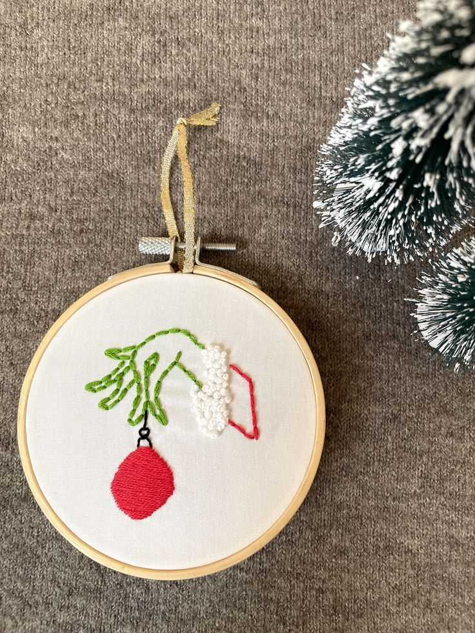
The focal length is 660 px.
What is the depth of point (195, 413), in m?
0.21
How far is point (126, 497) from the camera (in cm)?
20.9
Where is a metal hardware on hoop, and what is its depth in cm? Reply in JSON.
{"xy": [175, 246], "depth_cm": 23.4}
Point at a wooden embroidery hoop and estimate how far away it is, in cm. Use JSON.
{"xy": [291, 506], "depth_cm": 21.4}
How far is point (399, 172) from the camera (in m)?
0.18
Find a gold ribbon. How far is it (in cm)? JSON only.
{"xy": [188, 188], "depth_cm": 23.8}
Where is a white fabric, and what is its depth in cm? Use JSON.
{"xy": [197, 460], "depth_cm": 21.2}
